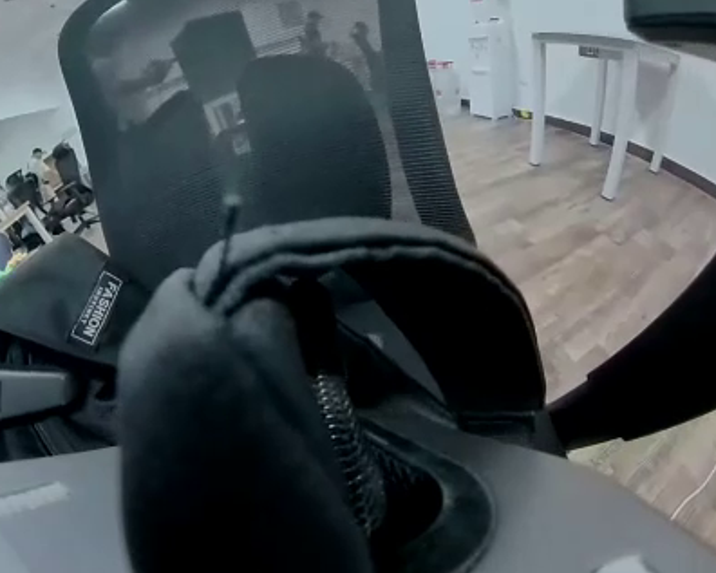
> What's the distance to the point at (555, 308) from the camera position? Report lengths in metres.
Roughly 0.762 metres.
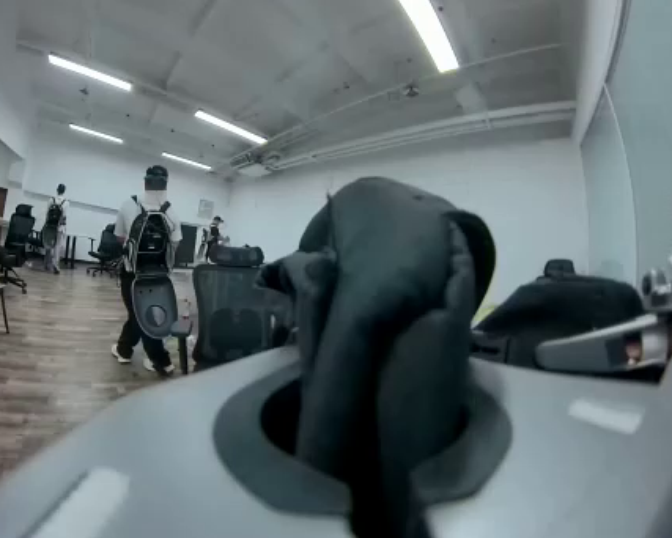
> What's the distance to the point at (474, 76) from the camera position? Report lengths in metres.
Roughly 2.040 metres.
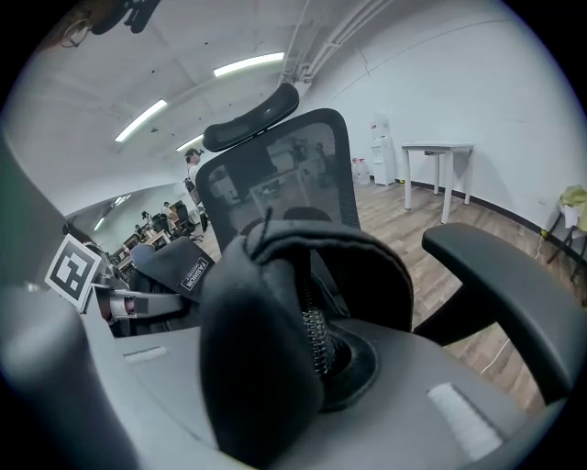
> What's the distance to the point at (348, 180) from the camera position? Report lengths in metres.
Roughly 0.326 metres.
